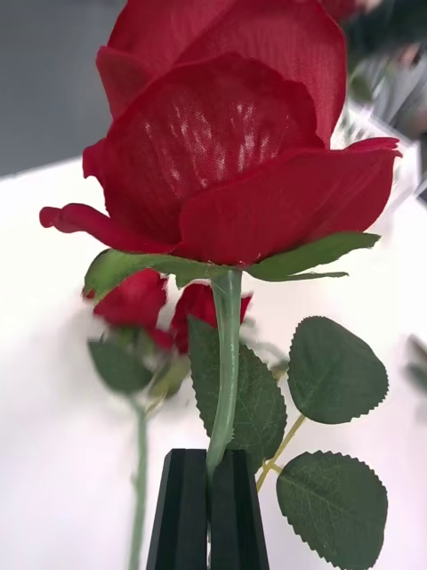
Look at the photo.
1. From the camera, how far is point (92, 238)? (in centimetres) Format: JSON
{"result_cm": 42.0}
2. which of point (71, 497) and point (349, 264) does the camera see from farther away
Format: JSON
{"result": "point (349, 264)"}
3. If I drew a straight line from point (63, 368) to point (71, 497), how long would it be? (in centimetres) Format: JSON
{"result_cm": 10.5}
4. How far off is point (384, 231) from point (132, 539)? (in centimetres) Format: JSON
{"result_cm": 72.4}
